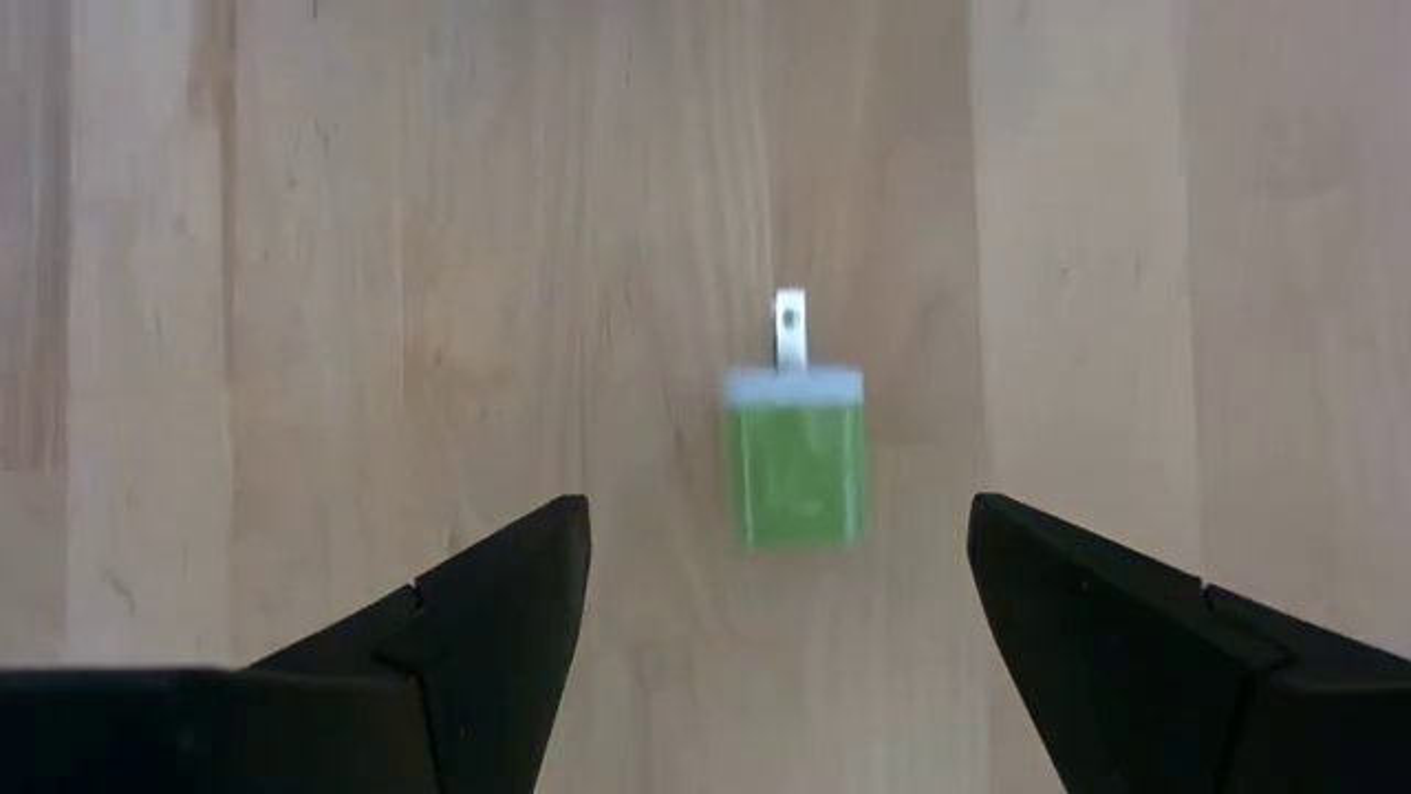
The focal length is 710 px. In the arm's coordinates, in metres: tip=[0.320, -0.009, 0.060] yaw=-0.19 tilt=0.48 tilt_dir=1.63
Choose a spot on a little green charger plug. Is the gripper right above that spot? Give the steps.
Little green charger plug: at (796, 442)
Where the gripper would land: (782, 510)
Error right in the picture: about 0.003 m
Error up in the picture: about 0.014 m
Picture right, in the arm's axes = (cos(yaw), sin(yaw)) = (cos(-0.19), sin(-0.19)) = (0.982, -0.189)
Picture up, in the arm's axes = (-sin(yaw), cos(yaw)) = (0.189, 0.982)
Move = error right * picture right + error up * picture up = 0.003 * (0.982, -0.189) + 0.014 * (0.189, 0.982) = (0.006, 0.013) m
New position = tip + move = (0.320, -0.009) + (0.006, 0.013) = (0.326, 0.004) m
Distance to move = sqrt(0.006^2 + 0.013^2) = 0.014 m
Lined up (within 0.02 m)? 0.014 < 0.02, so yes
